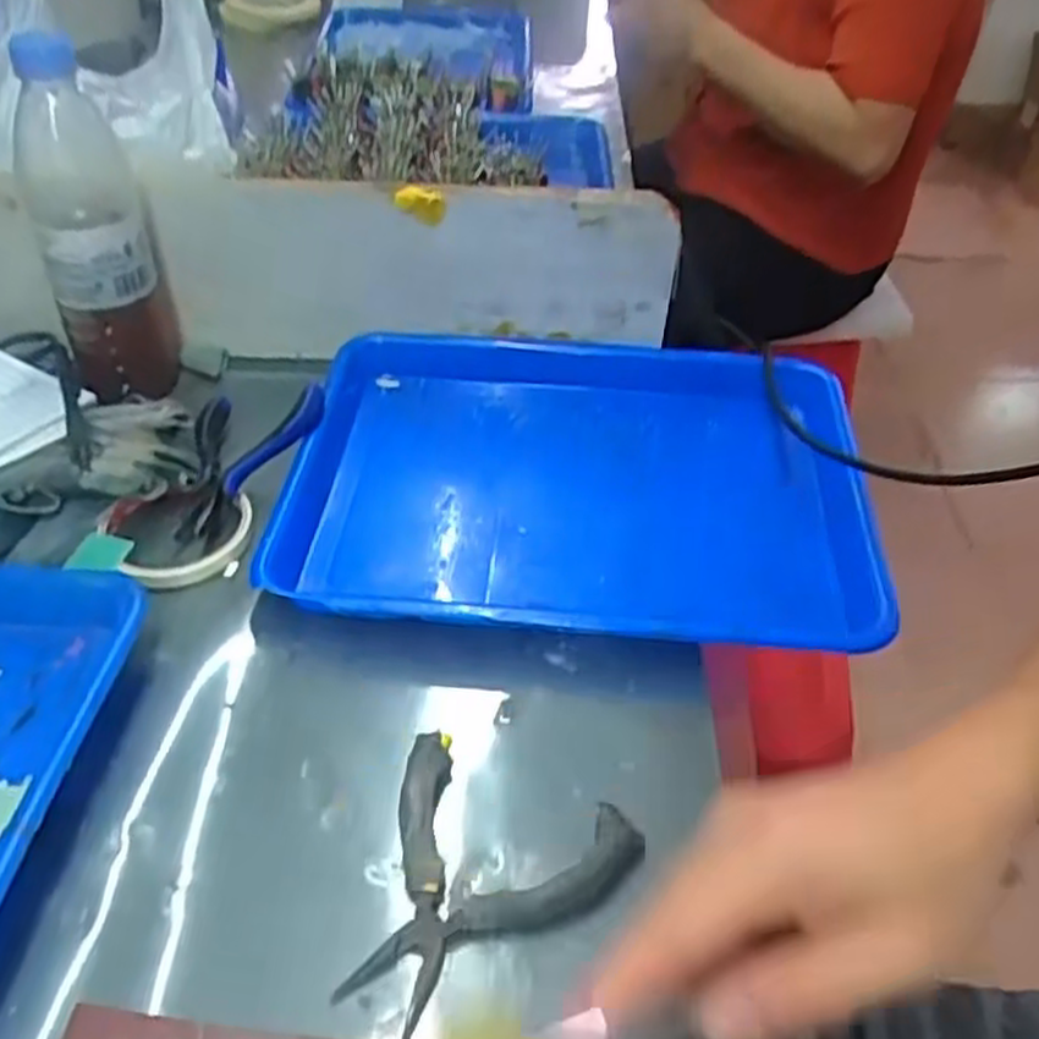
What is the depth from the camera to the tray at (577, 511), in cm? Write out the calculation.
Opposite edges: (253, 557), (898, 604)
True size across the view ~ 38.7 cm
Size in pixels = sqrt((898 - 253)**2 + (604 - 557)**2) = 647 px
Focal length ~ 950 px
Distance = focal length * true size / size in pixels = 950 * 38.7 / 647 = 56.8 cm
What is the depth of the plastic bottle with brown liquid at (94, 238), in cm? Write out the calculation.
Opposite edges: (26, 30), (146, 398)
True size across the view ~ 23.5 cm
Size in pixels = sqrt((146 - 26)**2 + (398 - 30)**2) = 387 px
Distance = focal length * true size / size in pixels = 950 * 23.5 / 387 = 57.7 cm
